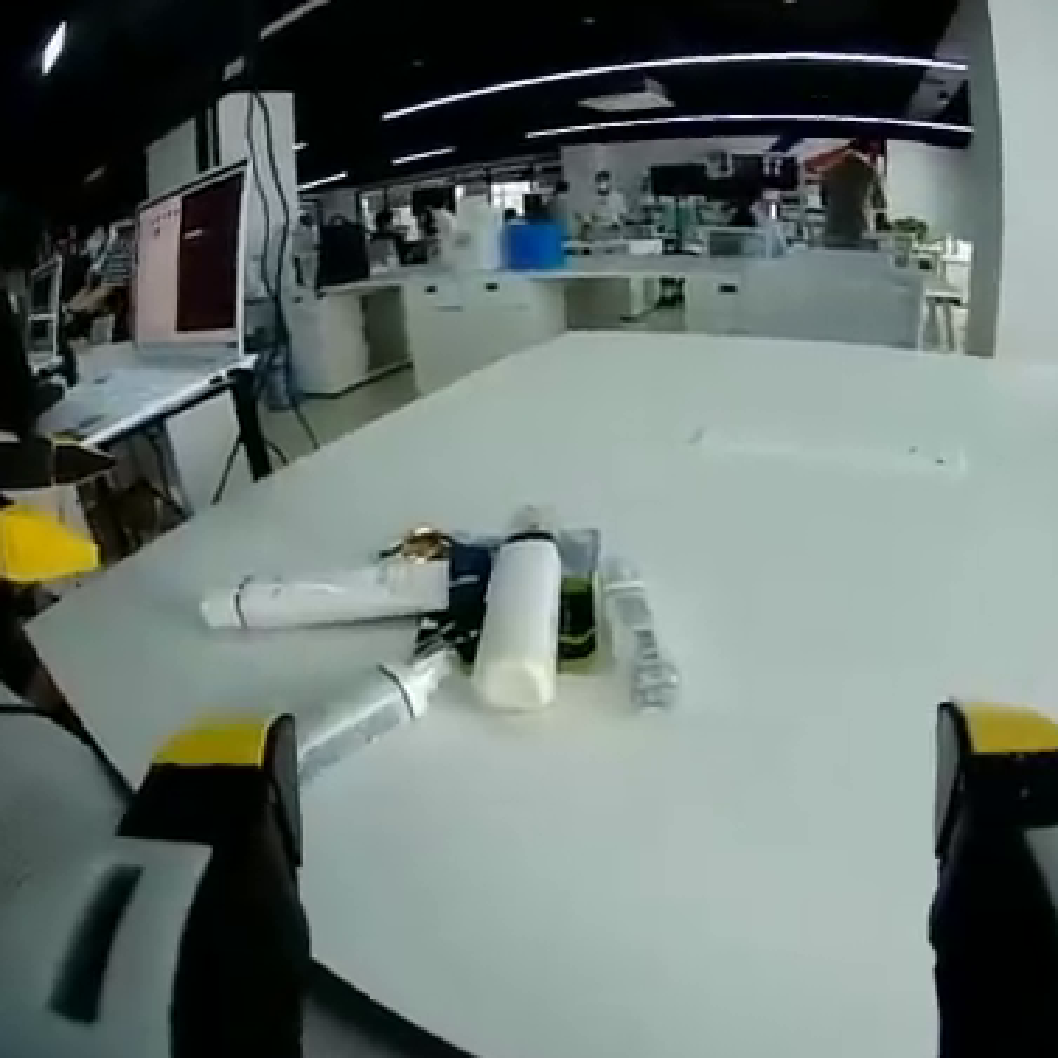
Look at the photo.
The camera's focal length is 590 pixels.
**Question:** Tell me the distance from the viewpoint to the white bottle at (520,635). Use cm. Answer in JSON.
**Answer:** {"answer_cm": 29.7}

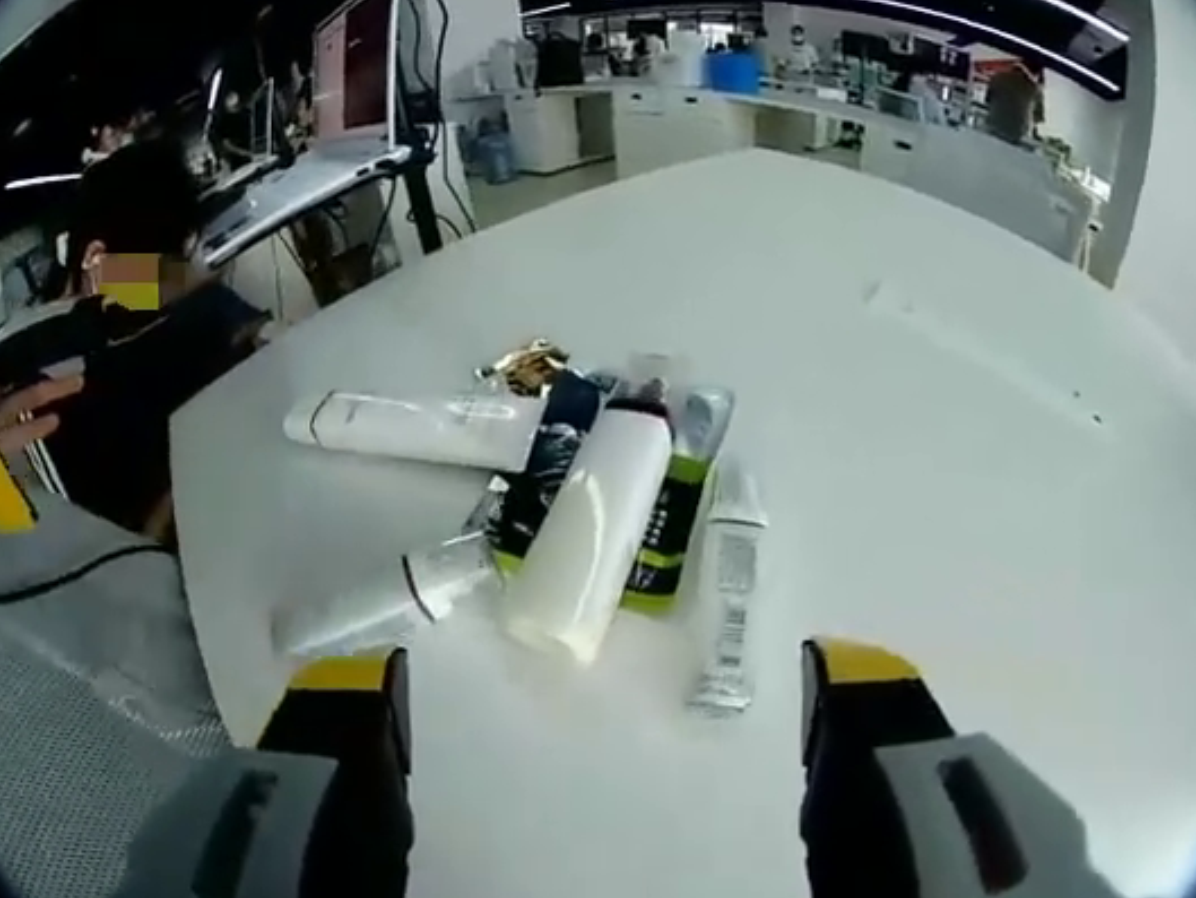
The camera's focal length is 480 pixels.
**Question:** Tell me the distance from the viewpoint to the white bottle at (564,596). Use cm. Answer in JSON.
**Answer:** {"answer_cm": 17.4}

